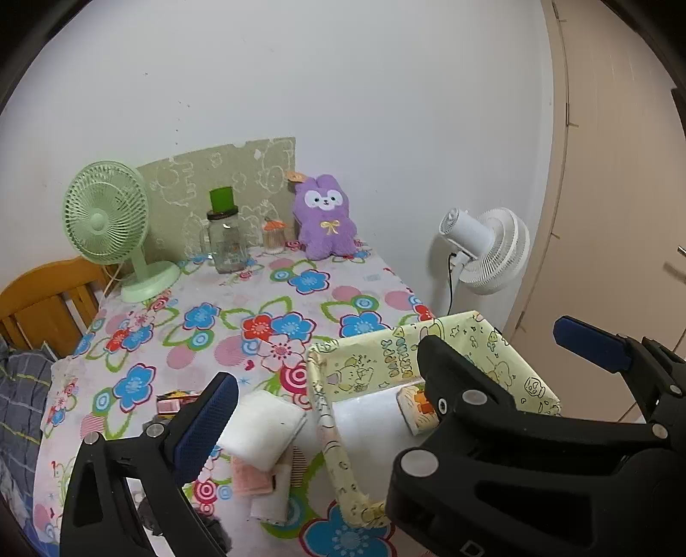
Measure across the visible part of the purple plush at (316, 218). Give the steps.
Actual span ≈ 11.9 cm
Edge pixels: (299, 222), (348, 212)
Apparent span = √((348 - 299)² + (222 - 212)²) = 50 px
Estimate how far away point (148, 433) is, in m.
0.06
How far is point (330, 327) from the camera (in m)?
0.41
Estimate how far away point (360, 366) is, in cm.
25.8
